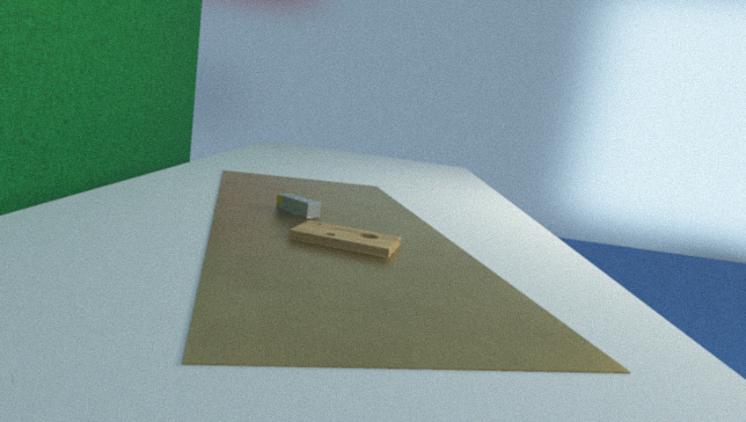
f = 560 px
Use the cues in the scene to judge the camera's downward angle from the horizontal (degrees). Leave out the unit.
11
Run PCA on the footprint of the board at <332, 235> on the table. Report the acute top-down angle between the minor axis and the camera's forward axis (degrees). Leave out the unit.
14
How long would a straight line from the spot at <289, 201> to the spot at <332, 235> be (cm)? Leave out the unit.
12.3
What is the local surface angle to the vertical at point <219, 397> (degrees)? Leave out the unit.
90
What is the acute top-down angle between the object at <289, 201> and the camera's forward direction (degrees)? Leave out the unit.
53
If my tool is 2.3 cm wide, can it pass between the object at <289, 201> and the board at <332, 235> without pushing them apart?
Yes
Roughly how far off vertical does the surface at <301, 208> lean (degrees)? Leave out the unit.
0
